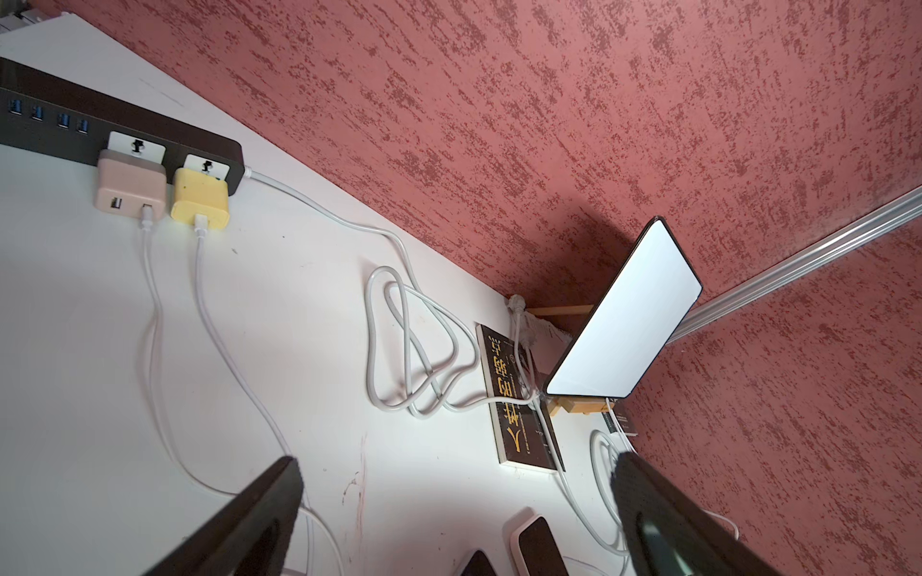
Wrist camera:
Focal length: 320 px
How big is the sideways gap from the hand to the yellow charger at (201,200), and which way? Left by 23.7 cm
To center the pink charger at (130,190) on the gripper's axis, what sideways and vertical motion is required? Left by 26.4 cm / up by 3.5 cm
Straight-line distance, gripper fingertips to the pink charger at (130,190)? 33.5 cm
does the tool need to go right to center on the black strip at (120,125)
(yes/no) No
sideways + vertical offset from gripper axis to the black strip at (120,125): Left by 27.2 cm / up by 7.9 cm
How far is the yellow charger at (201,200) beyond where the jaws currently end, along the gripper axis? 23.8 cm
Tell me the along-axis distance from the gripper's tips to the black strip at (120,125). 22.5 cm
